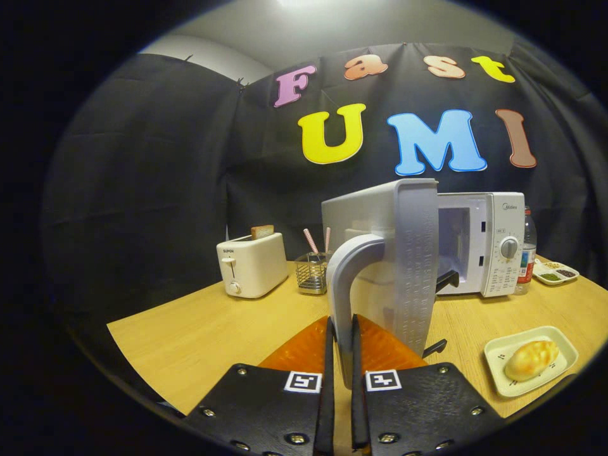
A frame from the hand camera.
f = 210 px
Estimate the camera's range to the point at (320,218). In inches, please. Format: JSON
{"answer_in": 32.0}
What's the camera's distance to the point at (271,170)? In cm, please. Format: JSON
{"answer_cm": 90.0}
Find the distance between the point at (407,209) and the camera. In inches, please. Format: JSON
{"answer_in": 3.9}
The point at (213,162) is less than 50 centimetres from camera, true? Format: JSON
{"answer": false}
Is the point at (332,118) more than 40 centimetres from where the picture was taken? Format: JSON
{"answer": true}
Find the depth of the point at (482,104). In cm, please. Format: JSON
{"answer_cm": 42.8}
